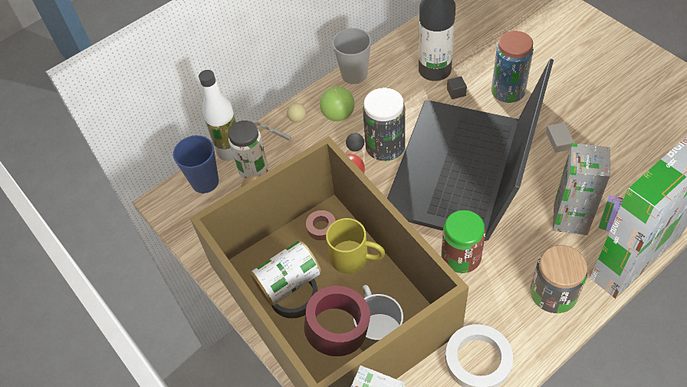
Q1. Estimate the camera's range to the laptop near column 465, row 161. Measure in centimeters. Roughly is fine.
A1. 152 centimetres, roughly.

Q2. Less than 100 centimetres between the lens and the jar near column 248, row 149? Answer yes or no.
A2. No.

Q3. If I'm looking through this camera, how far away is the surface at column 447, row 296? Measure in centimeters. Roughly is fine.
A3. Estimated at 117 centimetres.

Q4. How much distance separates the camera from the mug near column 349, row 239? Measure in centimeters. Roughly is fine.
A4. Depth: 143 centimetres.

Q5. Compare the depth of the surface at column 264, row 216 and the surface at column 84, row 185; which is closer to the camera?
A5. The surface at column 264, row 216.

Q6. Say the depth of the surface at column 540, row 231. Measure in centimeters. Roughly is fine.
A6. It's 143 centimetres away.

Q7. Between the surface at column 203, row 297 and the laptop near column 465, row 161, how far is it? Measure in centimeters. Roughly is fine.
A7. My estimate is 94 centimetres.

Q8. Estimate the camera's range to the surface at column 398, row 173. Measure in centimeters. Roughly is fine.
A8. That's 152 centimetres.

